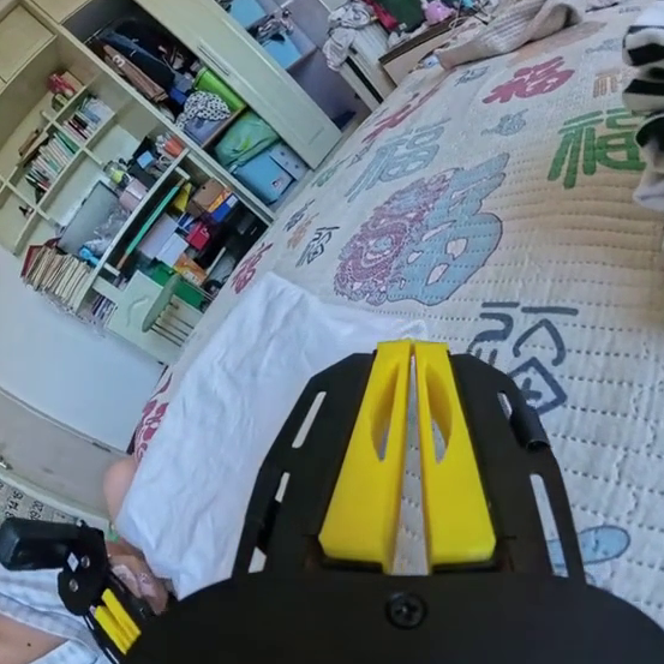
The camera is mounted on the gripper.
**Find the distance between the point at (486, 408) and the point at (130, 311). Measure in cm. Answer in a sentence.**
The real-world distance between the point at (486, 408) and the point at (130, 311) is approximately 223.9 centimetres.

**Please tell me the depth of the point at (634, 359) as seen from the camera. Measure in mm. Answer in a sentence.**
In camera coordinates, the point at (634, 359) has a depth of 102 millimetres.

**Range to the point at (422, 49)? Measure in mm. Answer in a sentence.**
In camera coordinates, the point at (422, 49) has a depth of 1203 millimetres.

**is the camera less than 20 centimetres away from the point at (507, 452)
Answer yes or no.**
Yes.

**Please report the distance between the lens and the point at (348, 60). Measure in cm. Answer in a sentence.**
The point at (348, 60) has a depth from the camera of 159.0 centimetres.

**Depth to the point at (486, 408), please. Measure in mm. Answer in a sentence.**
In this image, the depth of the point at (486, 408) is roughly 80 millimetres.

